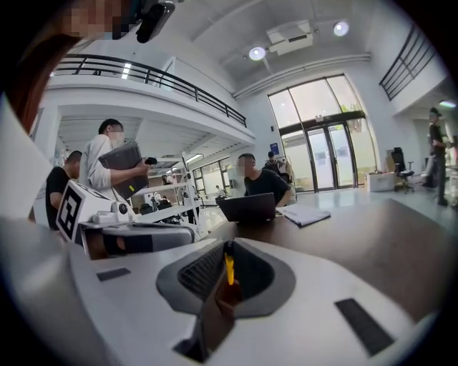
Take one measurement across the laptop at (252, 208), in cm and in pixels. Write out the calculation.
Physical size ≈ 28.8 cm
Edge pixels: (223, 213), (275, 205)
Size in the image = √((275 − 223)² + (213 − 205)²) = 53 px
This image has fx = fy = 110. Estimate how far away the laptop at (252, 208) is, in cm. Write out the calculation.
Depth = focal length × physical size ÷ size in the image = 110 × 28.8 ÷ 53 = 59.8 cm
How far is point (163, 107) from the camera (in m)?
1.403
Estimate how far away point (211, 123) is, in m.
2.244
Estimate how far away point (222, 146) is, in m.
4.181
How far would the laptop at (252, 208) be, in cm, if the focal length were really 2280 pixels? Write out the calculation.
Depth = focal length × physical size ÷ size in the image = 2280 × 28.8 ÷ 53 = 1238.9 cm
